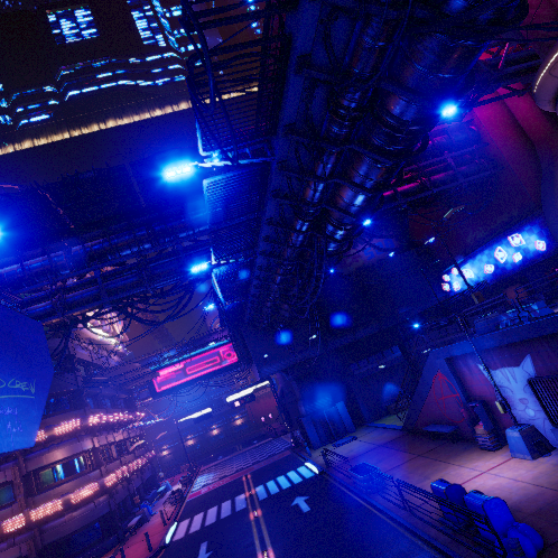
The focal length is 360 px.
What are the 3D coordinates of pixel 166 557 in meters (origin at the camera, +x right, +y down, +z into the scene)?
(-6.19, 15.25, 18.37)

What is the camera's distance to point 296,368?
32223 mm

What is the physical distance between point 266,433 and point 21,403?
5038 centimetres

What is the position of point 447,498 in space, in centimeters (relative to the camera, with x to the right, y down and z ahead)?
(513, 673, 1085)

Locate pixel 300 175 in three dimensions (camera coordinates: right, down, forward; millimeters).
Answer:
(636, -3170, 11382)

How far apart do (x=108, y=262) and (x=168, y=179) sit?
19.9 feet

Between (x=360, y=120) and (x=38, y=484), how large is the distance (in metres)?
29.2

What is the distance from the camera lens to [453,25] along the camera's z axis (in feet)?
21.1

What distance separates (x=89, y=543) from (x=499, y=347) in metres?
28.1

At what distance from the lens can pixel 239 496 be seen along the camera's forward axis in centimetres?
2495

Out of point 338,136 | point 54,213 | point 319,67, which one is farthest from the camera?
point 54,213

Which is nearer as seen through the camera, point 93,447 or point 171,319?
point 171,319

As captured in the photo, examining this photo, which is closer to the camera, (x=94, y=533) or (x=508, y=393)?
(x=508, y=393)

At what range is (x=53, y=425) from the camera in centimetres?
2382

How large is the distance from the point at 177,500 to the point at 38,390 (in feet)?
68.3

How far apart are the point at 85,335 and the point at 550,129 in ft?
128

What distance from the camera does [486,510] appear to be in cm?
926

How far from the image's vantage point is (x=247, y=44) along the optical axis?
763 cm

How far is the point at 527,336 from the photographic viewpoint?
42.5 feet

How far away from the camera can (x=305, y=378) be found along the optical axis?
3242 centimetres

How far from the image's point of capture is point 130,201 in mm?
21091

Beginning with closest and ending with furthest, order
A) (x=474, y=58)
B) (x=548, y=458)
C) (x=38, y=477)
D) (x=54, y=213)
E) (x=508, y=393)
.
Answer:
(x=474, y=58)
(x=548, y=458)
(x=508, y=393)
(x=54, y=213)
(x=38, y=477)

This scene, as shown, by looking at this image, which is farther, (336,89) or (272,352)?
(272,352)
